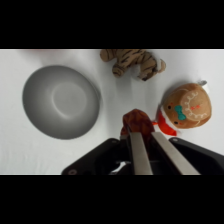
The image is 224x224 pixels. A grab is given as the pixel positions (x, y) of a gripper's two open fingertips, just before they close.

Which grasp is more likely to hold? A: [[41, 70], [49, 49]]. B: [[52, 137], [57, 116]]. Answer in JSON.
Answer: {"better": "B", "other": "finger_hits_object"}

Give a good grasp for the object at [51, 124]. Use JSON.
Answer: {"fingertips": [[49, 58], [55, 90]]}

